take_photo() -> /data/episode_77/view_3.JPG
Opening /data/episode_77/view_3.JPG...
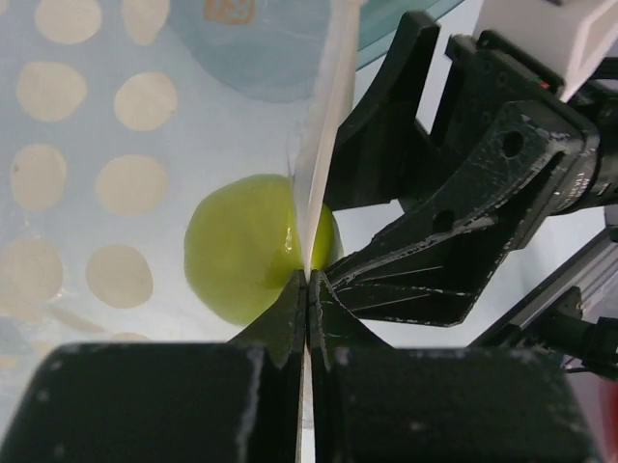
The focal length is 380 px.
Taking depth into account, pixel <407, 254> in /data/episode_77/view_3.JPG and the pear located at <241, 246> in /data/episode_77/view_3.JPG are 7.3 centimetres apart.
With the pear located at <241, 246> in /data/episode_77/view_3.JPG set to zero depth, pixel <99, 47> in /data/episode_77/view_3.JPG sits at 11.2 centimetres.
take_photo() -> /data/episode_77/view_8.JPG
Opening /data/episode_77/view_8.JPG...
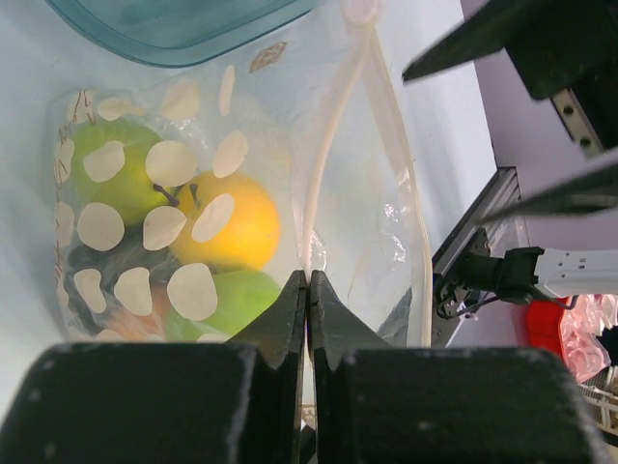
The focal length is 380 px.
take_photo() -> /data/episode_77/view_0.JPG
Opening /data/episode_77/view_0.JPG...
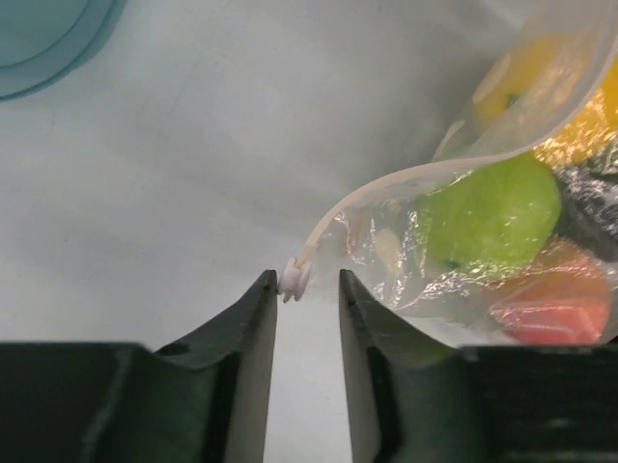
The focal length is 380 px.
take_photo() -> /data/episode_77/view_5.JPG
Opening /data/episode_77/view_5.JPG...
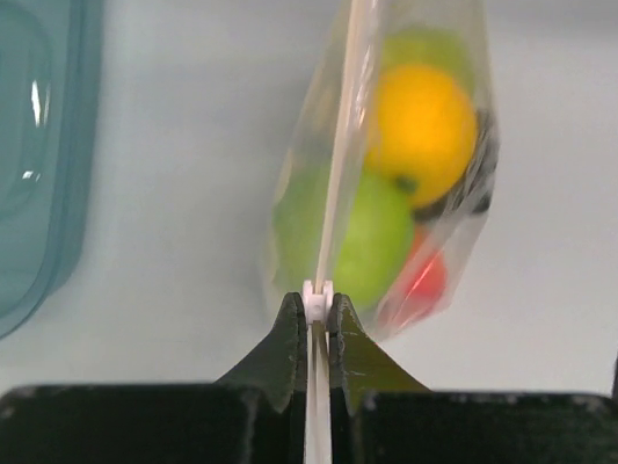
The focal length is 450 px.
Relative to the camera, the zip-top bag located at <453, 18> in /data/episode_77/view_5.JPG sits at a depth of 34.3 centimetres.
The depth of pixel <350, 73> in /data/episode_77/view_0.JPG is 25.7 centimetres.
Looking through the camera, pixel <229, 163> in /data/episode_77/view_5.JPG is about 36.3 centimetres away.
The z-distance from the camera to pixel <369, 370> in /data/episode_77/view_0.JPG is 6.9 centimetres.
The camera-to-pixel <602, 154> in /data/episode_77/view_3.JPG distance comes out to 15.7 centimetres.
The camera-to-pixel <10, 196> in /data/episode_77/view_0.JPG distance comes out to 24.5 centimetres.
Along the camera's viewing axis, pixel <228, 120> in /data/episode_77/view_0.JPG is 25.3 centimetres out.
